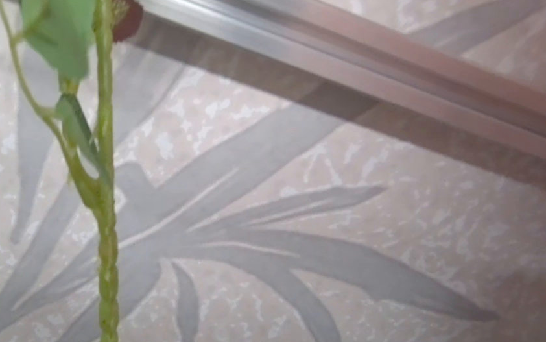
Along the camera's viewing axis, the point at [94, 329] is 32 centimetres out.
The scene depth at the point at [41, 163] is 25 centimetres.
The point at [292, 246] sits 33 centimetres from the camera.
Seen from the camera, the point at [350, 74] lies at a depth of 24 centimetres.
From where the picture was taken, the point at [92, 280] is about 30 centimetres away.
From where the picture was taken, the point at [308, 222] is about 33 centimetres away.
The point at [249, 321] sits 35 centimetres from the camera.
